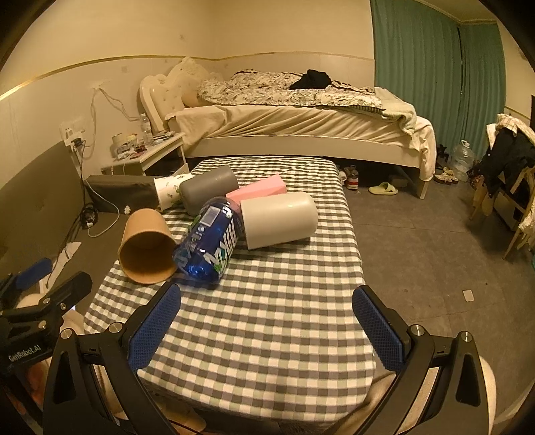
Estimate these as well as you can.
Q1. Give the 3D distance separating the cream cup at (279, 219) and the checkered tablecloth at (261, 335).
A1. 14.5 centimeters

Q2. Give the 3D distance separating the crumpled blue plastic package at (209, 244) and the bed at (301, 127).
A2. 116.7 centimeters

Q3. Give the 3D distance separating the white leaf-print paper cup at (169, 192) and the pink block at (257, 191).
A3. 18.1 centimeters

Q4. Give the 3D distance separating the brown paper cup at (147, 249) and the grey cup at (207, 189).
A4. 14.8 centimeters

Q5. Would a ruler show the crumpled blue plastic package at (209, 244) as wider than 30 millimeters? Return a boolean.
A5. true

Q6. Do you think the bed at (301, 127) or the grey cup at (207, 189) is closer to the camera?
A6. the grey cup

